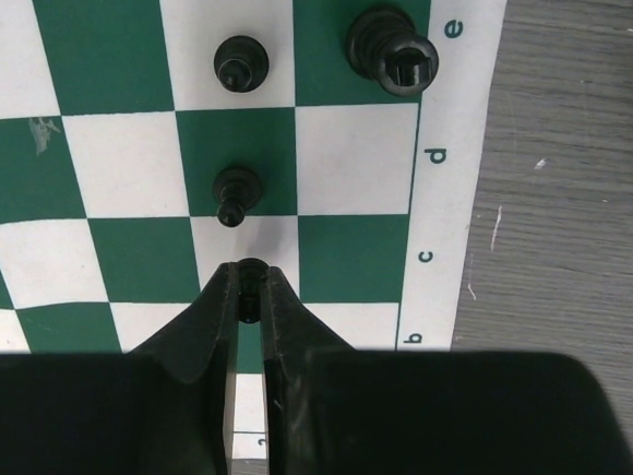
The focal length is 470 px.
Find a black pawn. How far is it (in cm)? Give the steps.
Pixel: (238, 186)
Endpoints: (215, 197), (260, 197)
Size in pixels = 260 - 215 = 45 px
True size ≈ 1.4 cm
Depth = focal length × true size / size in pixels = 470 × 1.4 / 45 = 14.6 cm
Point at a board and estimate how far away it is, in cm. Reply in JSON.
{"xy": [26, 126], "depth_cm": 15.1}
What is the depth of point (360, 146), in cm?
14.8
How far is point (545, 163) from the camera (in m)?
0.15
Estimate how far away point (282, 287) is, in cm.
12.2
